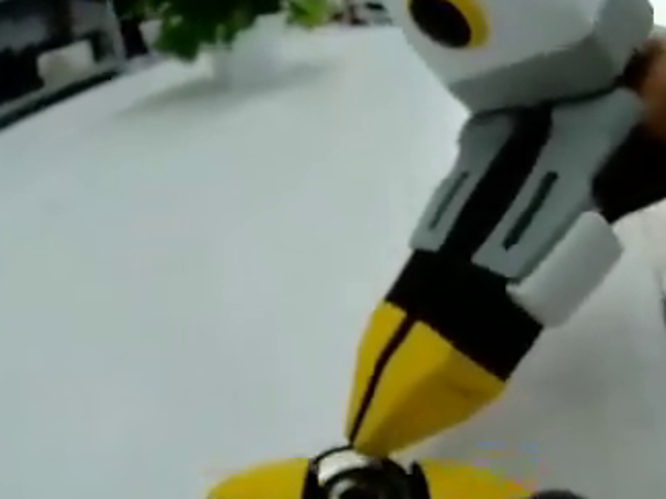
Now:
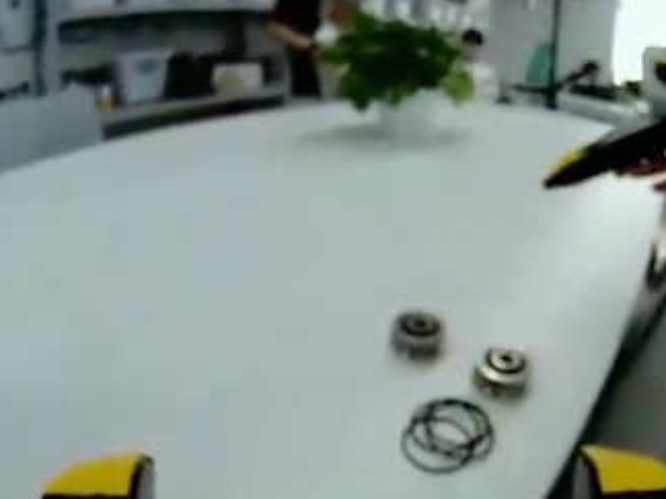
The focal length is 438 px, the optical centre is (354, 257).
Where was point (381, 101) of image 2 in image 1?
[212, 43]
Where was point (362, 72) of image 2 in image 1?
[186, 10]
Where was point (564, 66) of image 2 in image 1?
out of view
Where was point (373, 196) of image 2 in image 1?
[214, 175]
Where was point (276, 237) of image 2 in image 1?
[73, 294]
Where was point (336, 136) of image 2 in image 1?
[164, 99]
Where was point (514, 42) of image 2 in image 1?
out of view
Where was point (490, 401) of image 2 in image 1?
out of view
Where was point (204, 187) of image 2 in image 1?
out of view
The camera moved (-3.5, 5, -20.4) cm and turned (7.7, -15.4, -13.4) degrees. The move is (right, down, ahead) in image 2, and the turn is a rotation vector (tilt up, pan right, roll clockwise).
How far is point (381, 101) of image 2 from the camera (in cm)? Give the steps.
In image 1: (212, 43)
Lens distortion: too large to triangulate
Depth by eye ≈ 95.1 cm
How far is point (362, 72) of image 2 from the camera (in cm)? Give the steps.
In image 1: (186, 10)
Lens distortion: too large to triangulate
Depth by eye ≈ 91.9 cm
